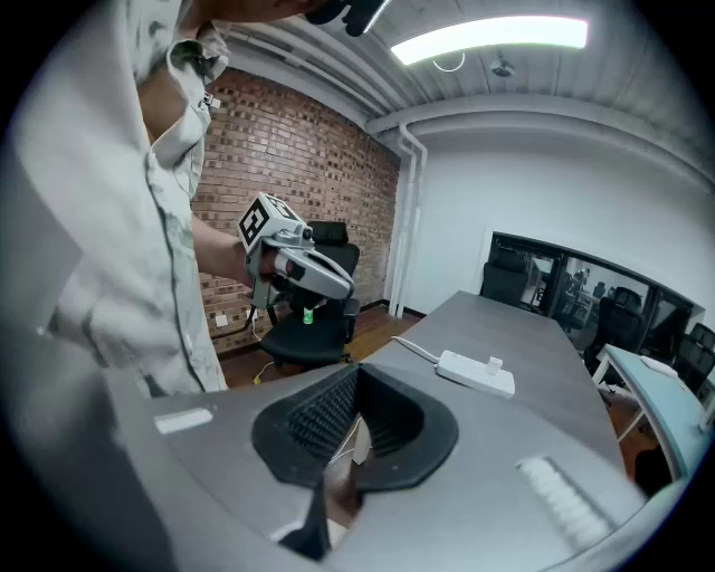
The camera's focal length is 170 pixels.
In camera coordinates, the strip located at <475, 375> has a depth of 0.4 m.
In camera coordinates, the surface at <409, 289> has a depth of 2.2 m.
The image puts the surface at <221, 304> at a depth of 1.0 m.
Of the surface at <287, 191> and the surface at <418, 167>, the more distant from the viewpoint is the surface at <418, 167>.
